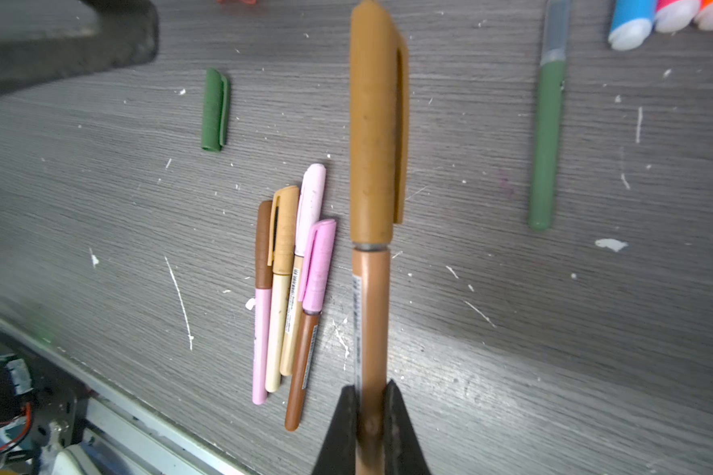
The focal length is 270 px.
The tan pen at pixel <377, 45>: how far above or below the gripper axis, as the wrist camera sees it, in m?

According to the wrist camera, the tan pen at pixel <377, 45> sits relative to the claw's center line at 0.099 m up.

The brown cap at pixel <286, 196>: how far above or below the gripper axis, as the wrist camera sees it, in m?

According to the wrist camera, the brown cap at pixel <286, 196> sits relative to the claw's center line at 0.031 m up.

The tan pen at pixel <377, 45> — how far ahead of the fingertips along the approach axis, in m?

Ignoring sideways offset, the tan pen at pixel <377, 45> is ahead of the fingertips along the approach axis by 0.021 m.

